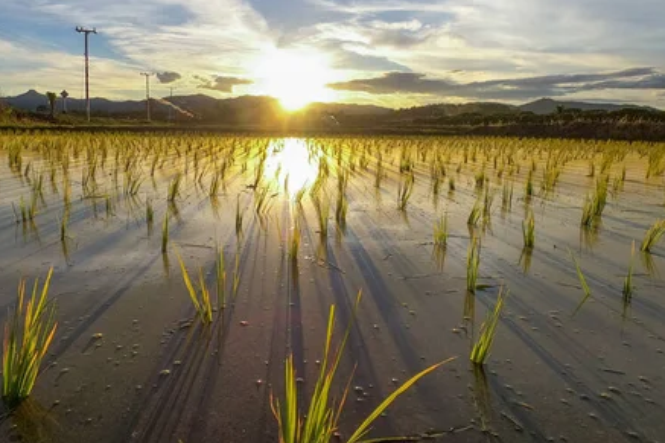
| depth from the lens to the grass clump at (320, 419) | 32 inches |
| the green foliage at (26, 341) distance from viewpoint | 36 inches |
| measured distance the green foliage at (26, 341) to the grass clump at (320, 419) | 19 inches |
